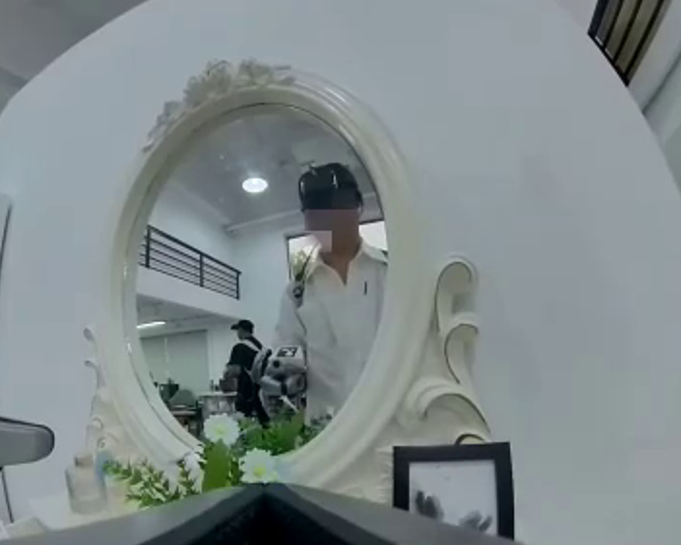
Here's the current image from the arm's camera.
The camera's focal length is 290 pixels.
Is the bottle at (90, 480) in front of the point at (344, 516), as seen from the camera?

No

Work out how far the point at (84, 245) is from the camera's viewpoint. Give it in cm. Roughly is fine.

54 centimetres

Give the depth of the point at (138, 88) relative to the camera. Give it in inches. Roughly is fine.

25 inches

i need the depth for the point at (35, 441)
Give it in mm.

104 millimetres

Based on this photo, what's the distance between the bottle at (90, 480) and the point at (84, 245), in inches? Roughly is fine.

21 inches

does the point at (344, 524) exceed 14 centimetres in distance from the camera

No

